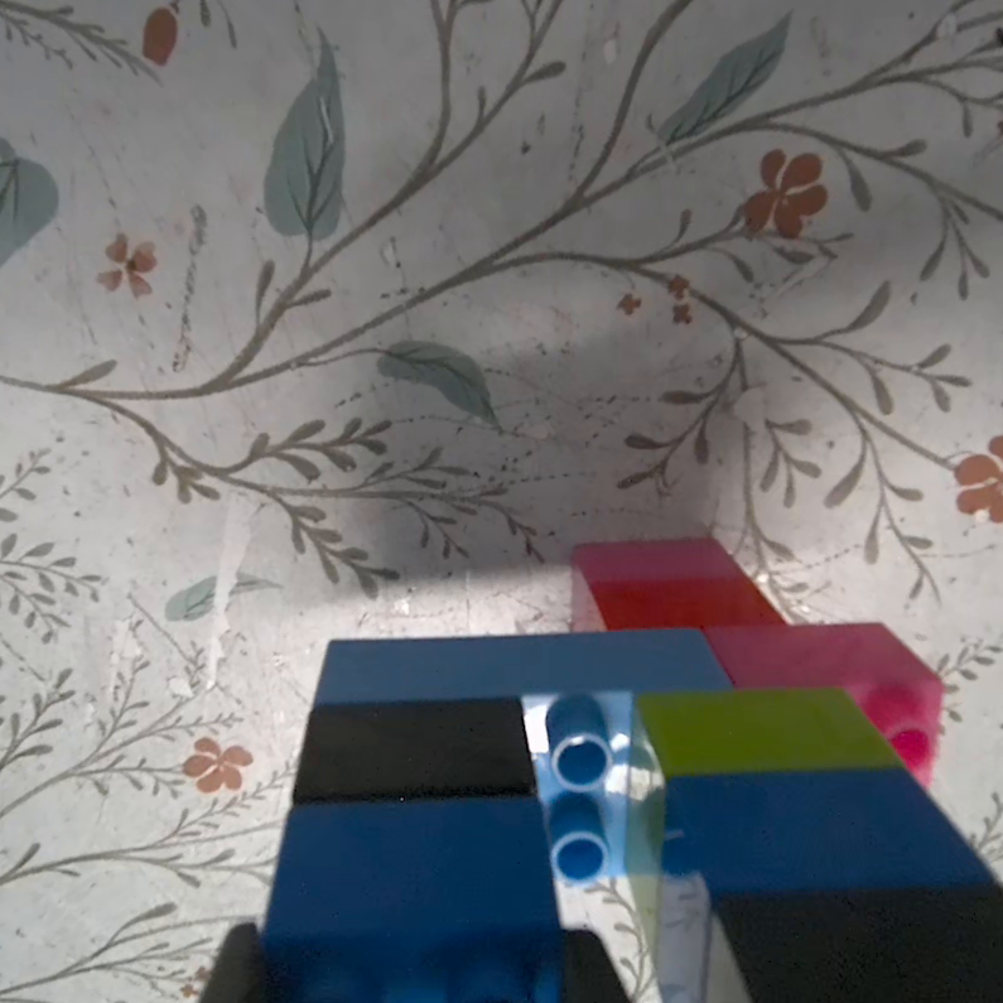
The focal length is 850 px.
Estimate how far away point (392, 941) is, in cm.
8.6
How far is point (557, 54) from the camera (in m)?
0.15
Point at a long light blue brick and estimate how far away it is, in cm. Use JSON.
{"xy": [510, 662], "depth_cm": 13.2}
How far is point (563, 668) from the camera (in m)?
0.13
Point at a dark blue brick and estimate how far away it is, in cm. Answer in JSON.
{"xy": [416, 888], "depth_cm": 9.1}
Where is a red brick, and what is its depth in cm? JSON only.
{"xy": [668, 591], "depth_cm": 15.7}
